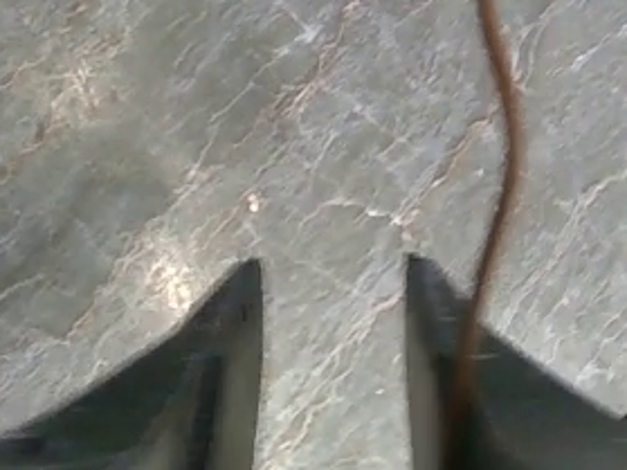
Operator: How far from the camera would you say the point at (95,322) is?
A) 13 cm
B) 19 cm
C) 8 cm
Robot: B)
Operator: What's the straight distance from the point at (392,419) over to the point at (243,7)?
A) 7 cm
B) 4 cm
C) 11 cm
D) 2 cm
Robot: C)
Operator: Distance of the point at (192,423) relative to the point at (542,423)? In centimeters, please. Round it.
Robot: 3 cm
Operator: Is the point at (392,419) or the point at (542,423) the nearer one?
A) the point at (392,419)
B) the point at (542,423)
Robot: B)
